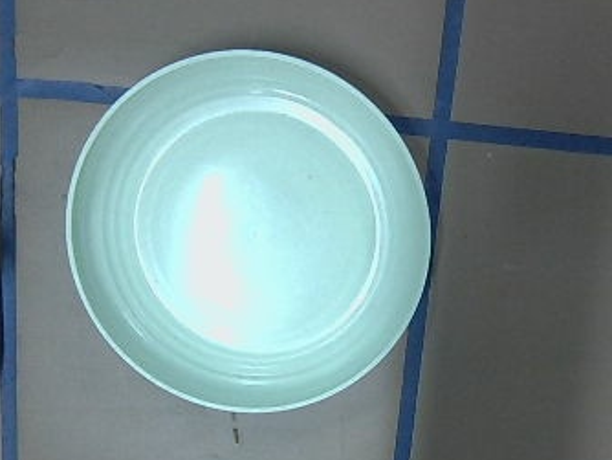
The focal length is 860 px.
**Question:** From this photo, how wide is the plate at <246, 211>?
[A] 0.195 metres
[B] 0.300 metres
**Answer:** A

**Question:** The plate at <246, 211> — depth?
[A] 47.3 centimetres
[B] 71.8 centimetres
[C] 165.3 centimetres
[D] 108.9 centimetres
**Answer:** A

